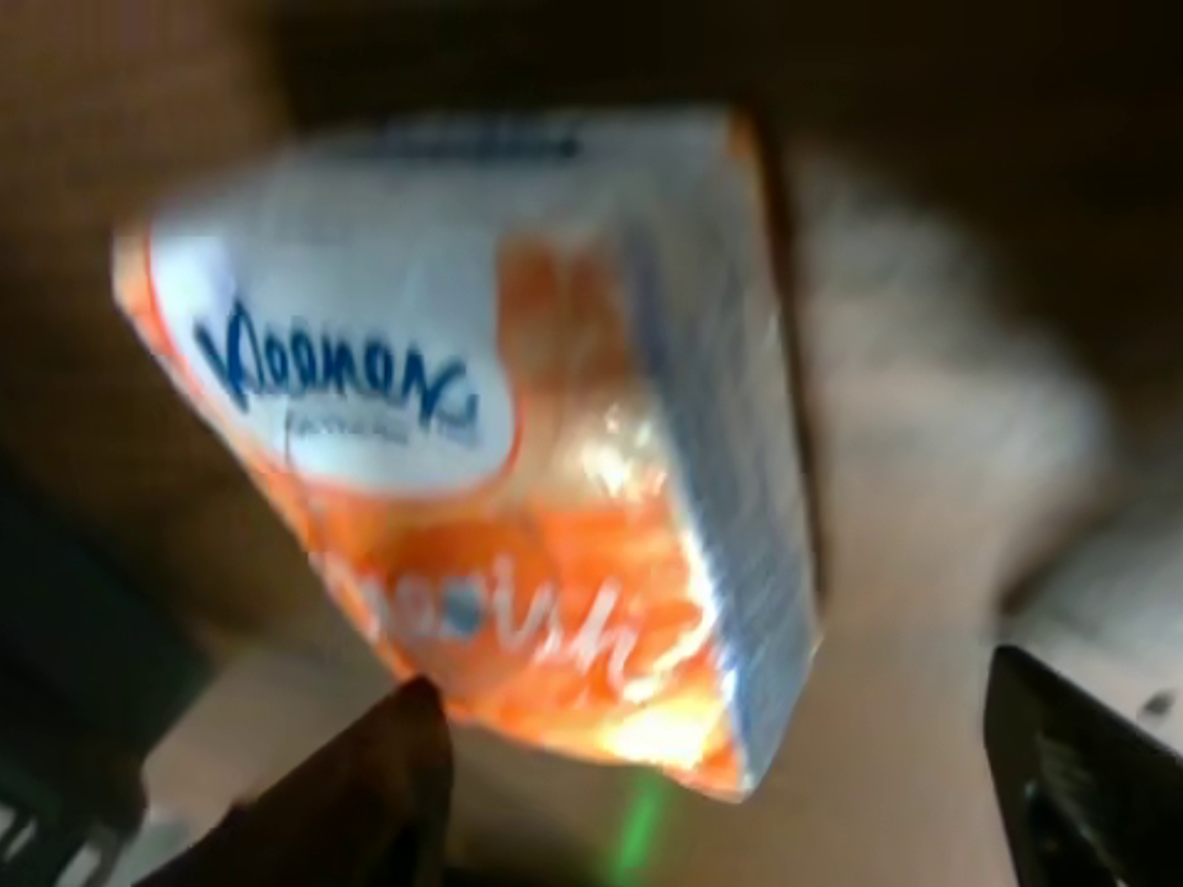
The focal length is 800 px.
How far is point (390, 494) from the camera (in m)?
0.073
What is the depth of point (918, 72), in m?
0.062
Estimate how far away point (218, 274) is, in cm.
6.4
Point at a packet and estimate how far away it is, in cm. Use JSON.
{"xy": [452, 311], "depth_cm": 5.8}
